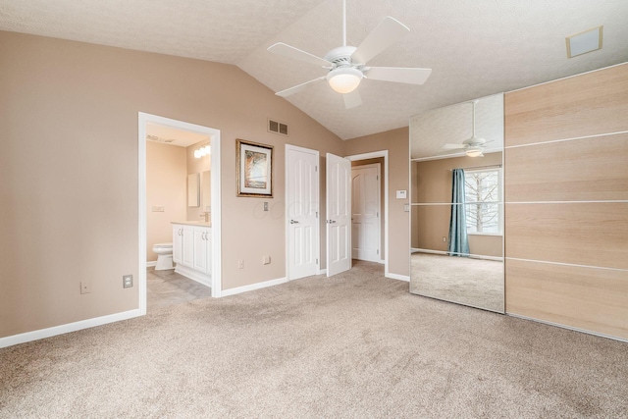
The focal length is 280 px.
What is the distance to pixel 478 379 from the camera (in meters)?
1.85

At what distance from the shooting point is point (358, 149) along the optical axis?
17.1ft

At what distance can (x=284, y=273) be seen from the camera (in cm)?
432

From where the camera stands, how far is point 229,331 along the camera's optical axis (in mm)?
2602

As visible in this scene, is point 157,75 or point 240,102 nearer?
point 157,75

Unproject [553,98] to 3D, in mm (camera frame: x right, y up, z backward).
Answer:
(2352, 1087, -2734)

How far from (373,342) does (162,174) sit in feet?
17.5

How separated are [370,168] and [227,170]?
3614 millimetres

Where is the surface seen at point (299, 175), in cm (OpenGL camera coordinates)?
(-23, 56, -455)

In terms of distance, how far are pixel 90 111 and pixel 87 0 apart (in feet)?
3.15

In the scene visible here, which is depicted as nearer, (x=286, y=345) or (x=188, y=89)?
(x=286, y=345)

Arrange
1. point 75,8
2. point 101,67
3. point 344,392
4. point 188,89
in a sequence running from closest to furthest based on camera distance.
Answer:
1. point 344,392
2. point 75,8
3. point 101,67
4. point 188,89

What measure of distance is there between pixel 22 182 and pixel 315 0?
298 cm

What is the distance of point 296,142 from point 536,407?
3.98 m

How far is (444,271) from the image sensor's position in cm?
350

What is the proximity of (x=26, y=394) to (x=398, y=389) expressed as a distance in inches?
89.9

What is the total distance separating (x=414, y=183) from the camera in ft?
12.5

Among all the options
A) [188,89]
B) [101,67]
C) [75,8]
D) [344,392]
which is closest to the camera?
[344,392]

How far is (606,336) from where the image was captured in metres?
2.47

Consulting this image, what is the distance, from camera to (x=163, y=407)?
158 cm

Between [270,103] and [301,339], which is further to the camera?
[270,103]

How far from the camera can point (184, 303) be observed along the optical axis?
335 centimetres

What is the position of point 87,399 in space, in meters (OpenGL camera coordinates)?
(-1.34, -1.13, -1.66)
